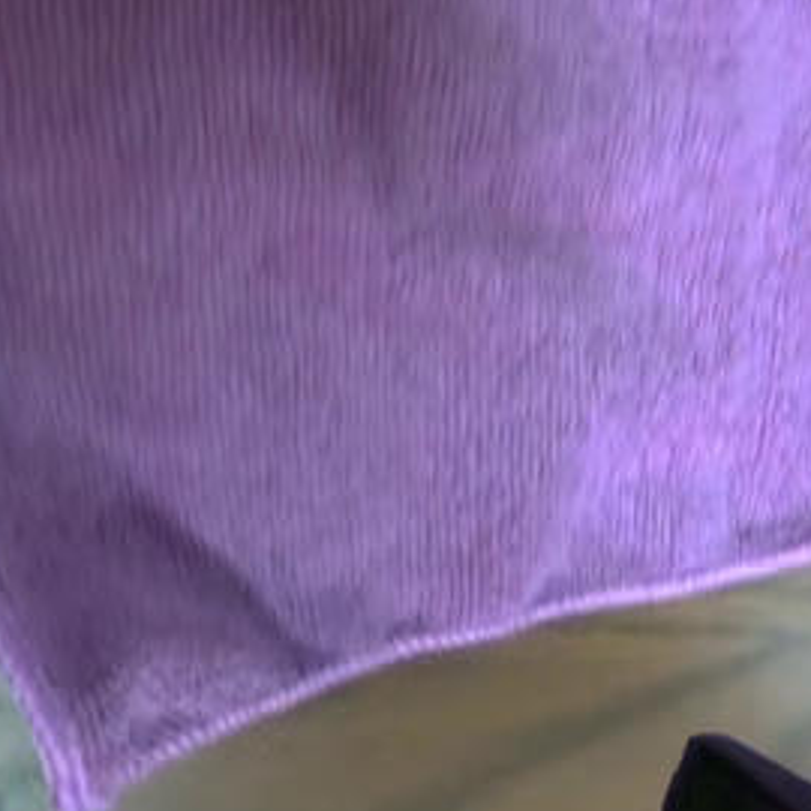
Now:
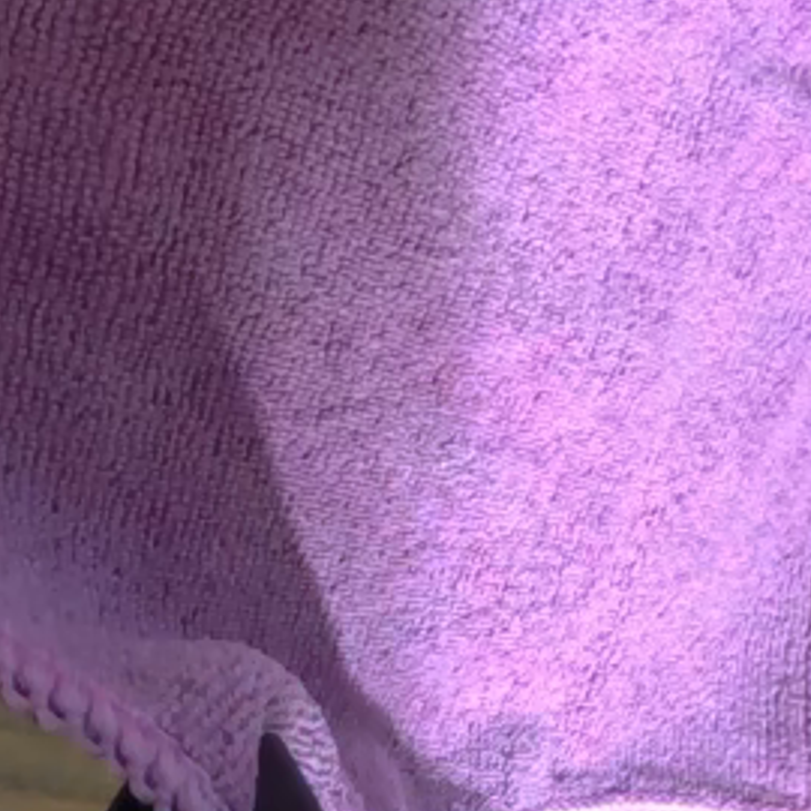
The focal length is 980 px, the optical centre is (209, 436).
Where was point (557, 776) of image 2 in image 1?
[742, 533]
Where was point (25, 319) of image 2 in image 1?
[95, 229]
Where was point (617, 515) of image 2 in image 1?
[739, 269]
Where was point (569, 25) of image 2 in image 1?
out of view
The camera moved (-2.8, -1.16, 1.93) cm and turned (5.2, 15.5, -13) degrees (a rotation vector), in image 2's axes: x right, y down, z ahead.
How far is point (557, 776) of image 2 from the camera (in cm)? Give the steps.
In image 1: (742, 533)
Lens distortion: small
Corrected for the turn = (742, 533) rotated by (-5.2, -15.5, 13) degrees = (403, 690)
Disparity in x = 403 − 557 = -154 px
Pixels from centre = 403 − 209 = 194 px
Depth = (focal length × move right − pixels from centre × move ahead) / disparity = (980 × (-2.8) − 194 × 1.93) / (-154) = (-2744 − 374.42) / (-154) = -3118.42 / (-154) = 20.2 cm
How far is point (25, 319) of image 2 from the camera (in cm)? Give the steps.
In image 1: (95, 229)
Lens distortion: small
Corrected for the turn = (95, 229) rotated by (-5.2, -15.5, 13) degrees = (-139, 258)
Disparity in x = -139 − 25 = -164 px
Pixels from centre = -139 − 209 = -348 px
Depth = (focal length × move right − pixels from centre × move ahead) / disparity = (980 × (-2.8) − (-348) × 1.93) / (-164) = (-2744 − (-671.64)) / (-164) = -2072.36 / (-164) = 12.6 cm
